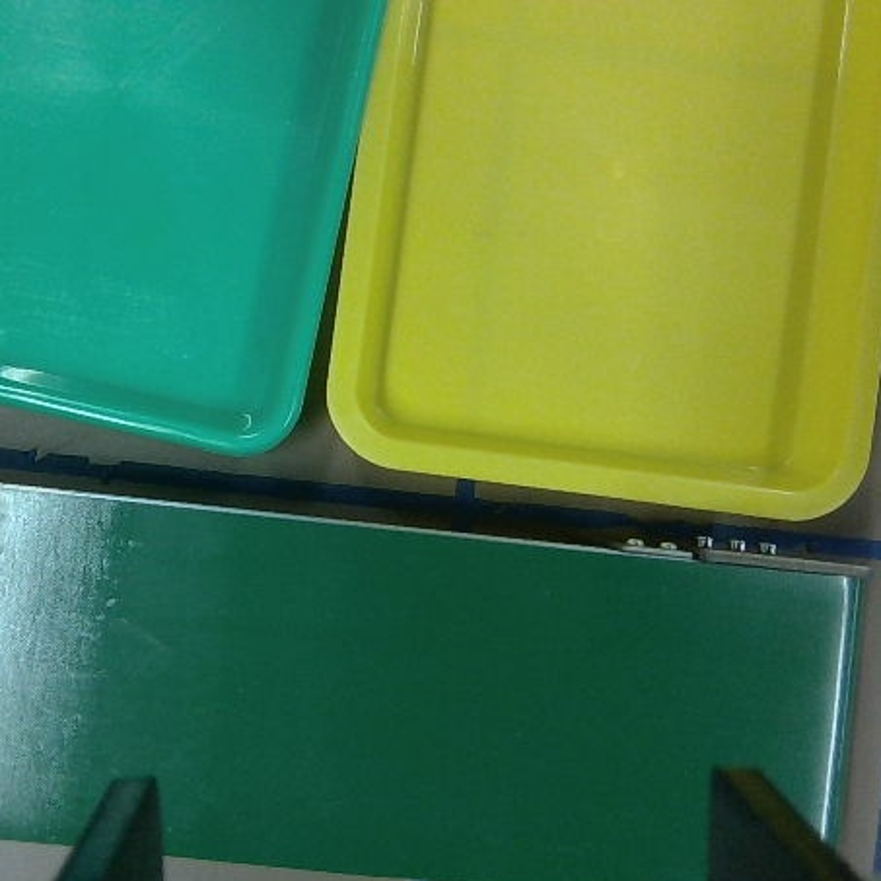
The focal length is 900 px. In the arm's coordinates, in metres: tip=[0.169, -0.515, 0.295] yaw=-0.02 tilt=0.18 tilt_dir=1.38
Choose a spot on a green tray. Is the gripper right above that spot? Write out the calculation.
Green tray: at (74, 205)
Going straight down, the gripper lands at: (377, 639)
Gap right in the picture ≈ -0.142 m
Gap up in the picture ≈ 0.210 m
Picture right, in the arm's axes = (cos(yaw), sin(yaw)) = (cos(-0.02), sin(-0.02)) = (1.000, -0.020)
Picture up, in the arm's axes = (-sin(yaw), cos(yaw)) = (0.020, 1.000)
Move = gap right · picture right + gap up · picture up = -0.142 · (1.000, -0.020) + 0.210 · (0.020, 1.000) = (-0.138, 0.213) m
Goal = tip + move = (0.169, -0.515) + (-0.138, 0.213) = (0.031, -0.302) m
Distance to move = √((-0.138)² + 0.213²) = 0.254 m
Lined up (within 0.02 m)? 0.254 ≥ 0.02, so no
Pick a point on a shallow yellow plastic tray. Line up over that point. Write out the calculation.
Shallow yellow plastic tray: at (623, 214)
Going straight down, the gripper lands at: (377, 639)
Gap right in the picture ≈ 0.131 m
Gap up in the picture ≈ 0.202 m
Picture right, in the arm's axes = (cos(yaw), sin(yaw)) = (cos(-0.02), sin(-0.02)) = (1.000, -0.020)
Picture up, in the arm's axes = (-sin(yaw), cos(yaw)) = (0.020, 1.000)
Move = gap right · picture right + gap up · picture up = 0.131 · (1.000, -0.020) + 0.202 · (0.020, 1.000) = (0.135, 0.199) m
Goal = tip + move = (0.169, -0.515) + (0.135, 0.199) = (0.304, -0.316) m
Distance to move = √(0.135² + 0.199²) = 0.240 m
Already lined up (within 0.02 m)? 0.240 ≥ 0.02, so no
